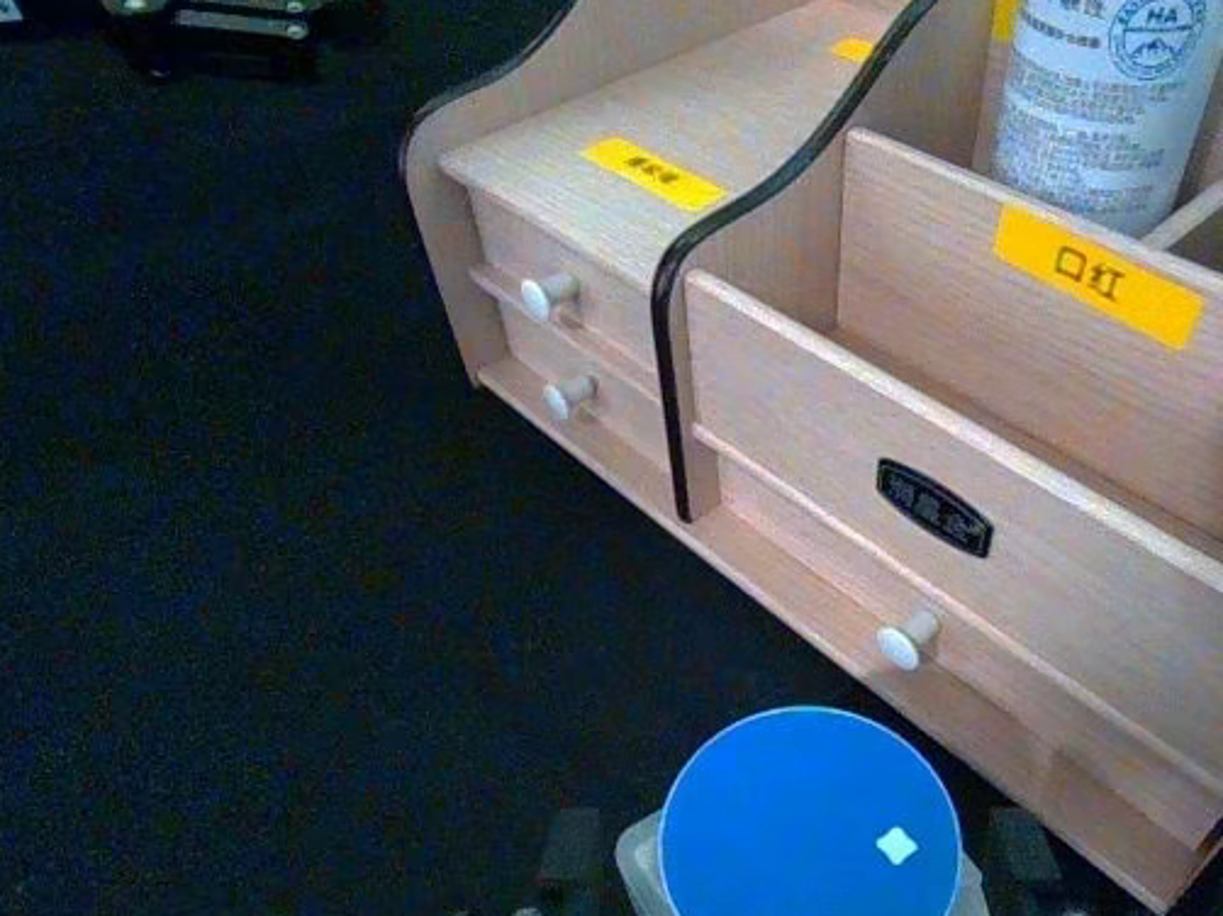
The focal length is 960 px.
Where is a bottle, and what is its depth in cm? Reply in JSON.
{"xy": [1121, 30], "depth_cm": 18.8}
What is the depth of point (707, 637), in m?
0.268
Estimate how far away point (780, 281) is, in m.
0.254
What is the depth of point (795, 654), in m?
0.263
